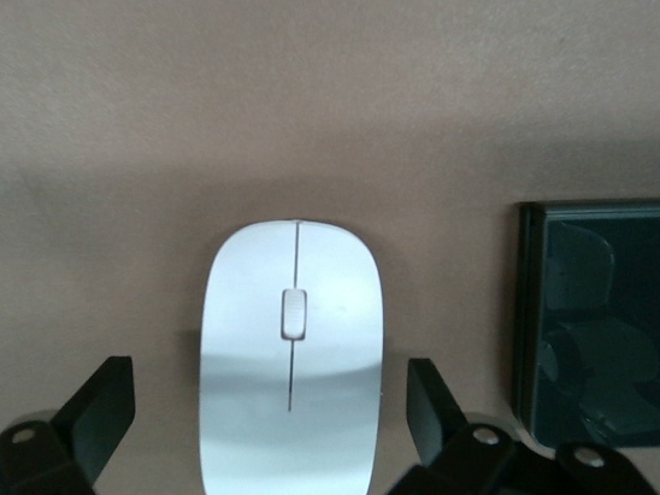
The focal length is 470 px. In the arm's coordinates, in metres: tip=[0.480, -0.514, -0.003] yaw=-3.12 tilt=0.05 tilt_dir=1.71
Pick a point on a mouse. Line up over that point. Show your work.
Mouse: at (292, 336)
Where the gripper would land: (270, 388)
Error right in the image: about 0.009 m
Error up in the image: about 0.027 m
Image right, in the arm's axes = (cos(yaw), sin(yaw)) = (cos(-3.12), sin(-3.12)) = (-1.000, -0.022)
Image up, in the arm's axes = (-sin(yaw), cos(yaw)) = (0.022, -1.000)
Move = error right * image right + error up * image up = 0.009 * (-1.000, -0.022) + 0.027 * (0.022, -1.000) = (-0.008, -0.027) m
Goal = tip + move = (0.480, -0.514) + (-0.008, -0.027) = (0.472, -0.541) m
Length of the move = sqrt((-0.008)^2 + (-0.027)^2) = 0.028 m
Lined up to begin with (within 0.02 m)? 0.028 >= 0.02, so no
